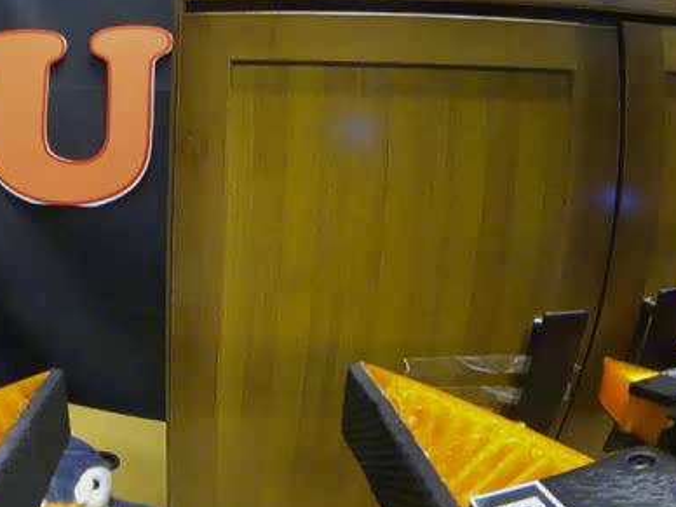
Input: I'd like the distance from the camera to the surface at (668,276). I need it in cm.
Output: Looks like 34.6 cm.
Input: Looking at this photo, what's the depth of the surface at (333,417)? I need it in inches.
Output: Approximately 14.8 in.
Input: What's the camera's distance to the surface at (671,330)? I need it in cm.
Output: 34.6 cm from the camera.
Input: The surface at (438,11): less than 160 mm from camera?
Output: Nope
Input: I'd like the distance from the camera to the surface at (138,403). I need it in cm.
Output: That's 89.3 cm.
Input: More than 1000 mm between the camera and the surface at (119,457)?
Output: Nope
